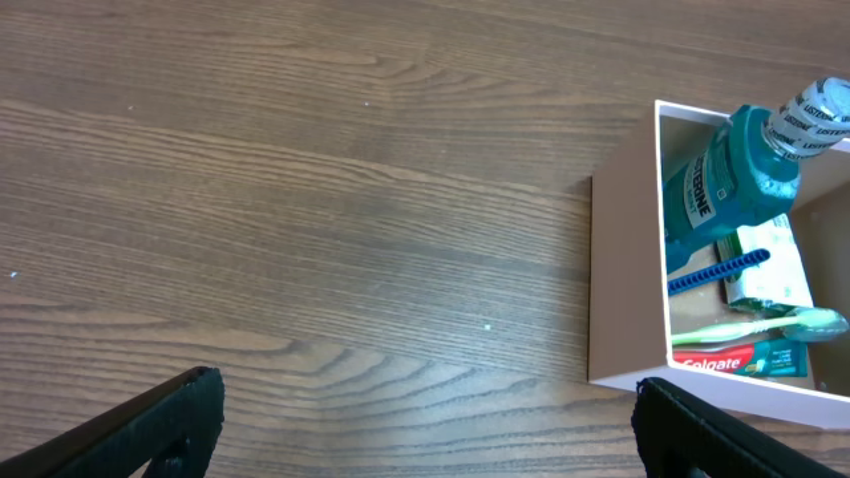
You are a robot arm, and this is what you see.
(1) Sideways move to line up with the bottle, please. Measure in millimeters. Roughly is fine. Write numbers in words.
Solution: One hundred eighty-seven millimetres to the right.
(2) Where's the green toothbrush relative to the claw, left or right?
Solution: Right.
(3) How should I move, left or right, to get my gripper in line with the toothpaste tube at (x=768, y=357)?
Solution: Right.
(4) How much farther forward along the gripper's pointing direction is the bottle than the fingertips, in millimeters? Roughly is fine. Write numbers in words.
Solution: One hundred seventy-nine millimetres.
